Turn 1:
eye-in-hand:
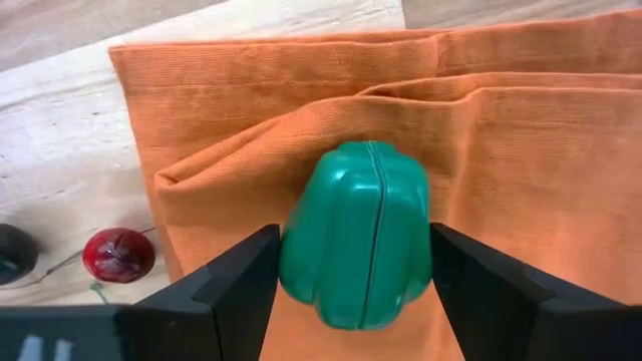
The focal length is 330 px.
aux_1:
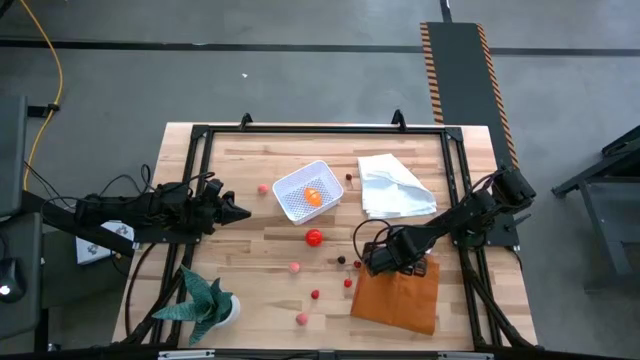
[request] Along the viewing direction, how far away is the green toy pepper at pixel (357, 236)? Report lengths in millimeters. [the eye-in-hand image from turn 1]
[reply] about 84mm
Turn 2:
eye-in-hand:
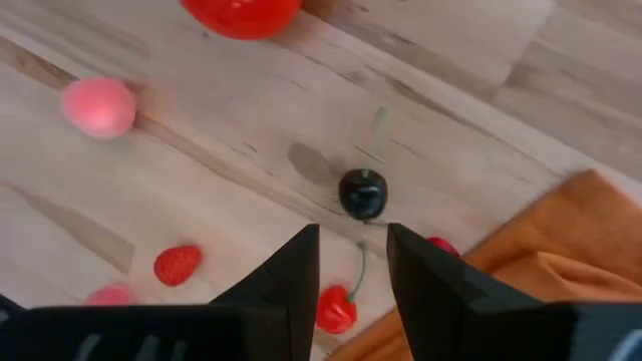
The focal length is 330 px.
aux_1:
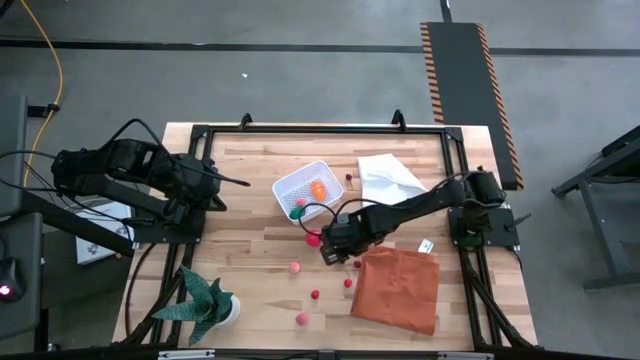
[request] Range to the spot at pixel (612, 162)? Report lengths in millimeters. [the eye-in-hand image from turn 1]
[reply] about 117mm
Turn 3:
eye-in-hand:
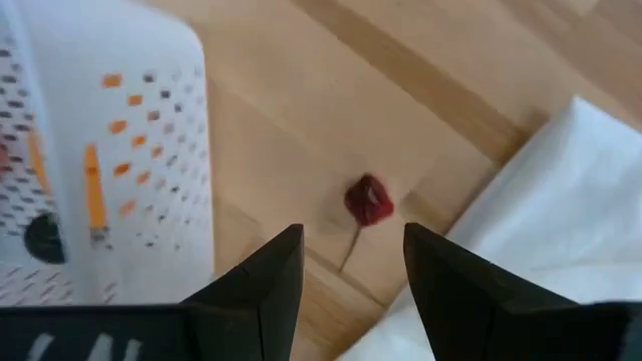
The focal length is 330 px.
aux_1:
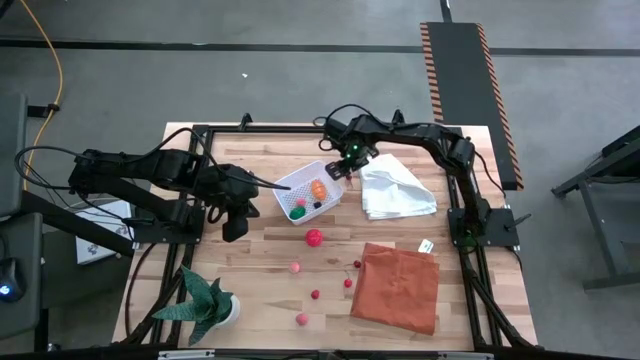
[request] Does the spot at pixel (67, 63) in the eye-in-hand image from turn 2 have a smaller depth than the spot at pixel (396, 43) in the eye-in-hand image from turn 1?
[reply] no
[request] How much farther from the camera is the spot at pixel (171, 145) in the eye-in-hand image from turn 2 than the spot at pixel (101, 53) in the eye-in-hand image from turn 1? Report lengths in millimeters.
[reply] 79mm
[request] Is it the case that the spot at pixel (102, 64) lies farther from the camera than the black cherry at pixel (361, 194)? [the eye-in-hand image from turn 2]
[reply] yes
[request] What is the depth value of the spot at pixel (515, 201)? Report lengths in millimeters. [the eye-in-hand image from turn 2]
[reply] about 153mm
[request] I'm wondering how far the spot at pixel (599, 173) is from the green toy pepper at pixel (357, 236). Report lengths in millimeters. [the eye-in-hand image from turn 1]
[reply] about 101mm
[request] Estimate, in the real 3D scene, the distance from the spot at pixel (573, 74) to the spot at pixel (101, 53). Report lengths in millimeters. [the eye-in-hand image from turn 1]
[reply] about 154mm
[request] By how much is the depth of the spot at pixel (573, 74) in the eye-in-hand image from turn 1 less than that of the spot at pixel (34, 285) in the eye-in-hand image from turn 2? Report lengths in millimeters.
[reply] 163mm
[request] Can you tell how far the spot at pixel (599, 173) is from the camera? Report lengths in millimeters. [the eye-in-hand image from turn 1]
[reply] about 119mm
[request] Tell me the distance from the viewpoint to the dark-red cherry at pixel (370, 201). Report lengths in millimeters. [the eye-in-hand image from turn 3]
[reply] about 130mm
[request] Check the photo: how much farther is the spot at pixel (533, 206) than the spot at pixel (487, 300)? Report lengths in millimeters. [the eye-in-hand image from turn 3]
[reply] about 68mm
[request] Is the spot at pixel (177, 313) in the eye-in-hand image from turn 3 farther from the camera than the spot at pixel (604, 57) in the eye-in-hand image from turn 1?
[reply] no
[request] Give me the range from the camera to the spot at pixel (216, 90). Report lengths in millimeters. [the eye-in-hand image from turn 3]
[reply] about 139mm
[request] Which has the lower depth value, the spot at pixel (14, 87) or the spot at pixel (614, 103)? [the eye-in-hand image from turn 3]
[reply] the spot at pixel (614, 103)
